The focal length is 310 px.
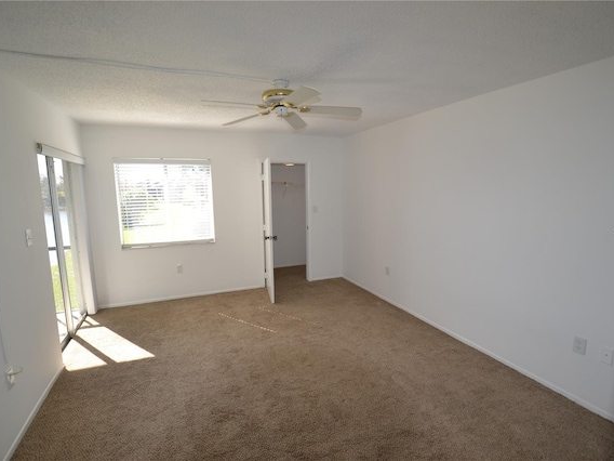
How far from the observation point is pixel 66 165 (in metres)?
3.62

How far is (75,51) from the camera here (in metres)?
1.80

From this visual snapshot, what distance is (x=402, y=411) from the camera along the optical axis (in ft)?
7.15

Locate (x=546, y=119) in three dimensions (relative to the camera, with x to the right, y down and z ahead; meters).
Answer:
(1.82, -0.84, 2.35)

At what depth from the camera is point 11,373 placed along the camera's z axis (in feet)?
6.24

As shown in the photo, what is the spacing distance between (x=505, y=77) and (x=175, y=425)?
137 inches

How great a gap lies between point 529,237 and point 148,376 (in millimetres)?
3398

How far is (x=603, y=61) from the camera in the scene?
2021mm

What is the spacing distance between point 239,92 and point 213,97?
0.32 meters

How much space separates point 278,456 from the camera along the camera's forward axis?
71.9 inches

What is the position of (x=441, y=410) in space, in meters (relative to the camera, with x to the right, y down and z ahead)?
(0.95, 1.28, 2.19)

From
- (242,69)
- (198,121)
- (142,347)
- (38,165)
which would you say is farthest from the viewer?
(198,121)

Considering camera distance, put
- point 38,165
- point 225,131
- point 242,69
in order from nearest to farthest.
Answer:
1. point 242,69
2. point 38,165
3. point 225,131

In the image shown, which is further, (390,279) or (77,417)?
(390,279)

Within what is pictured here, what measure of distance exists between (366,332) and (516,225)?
1778mm

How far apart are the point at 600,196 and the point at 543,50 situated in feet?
3.42

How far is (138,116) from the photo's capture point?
133 inches

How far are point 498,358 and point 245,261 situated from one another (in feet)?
11.3

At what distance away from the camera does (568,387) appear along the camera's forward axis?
2.32 meters

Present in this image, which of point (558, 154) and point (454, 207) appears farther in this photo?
point (454, 207)

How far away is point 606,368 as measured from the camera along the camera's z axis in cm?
211

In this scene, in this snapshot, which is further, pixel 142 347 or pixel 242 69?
pixel 142 347

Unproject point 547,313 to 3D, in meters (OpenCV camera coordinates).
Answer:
(1.89, 0.65, 2.43)
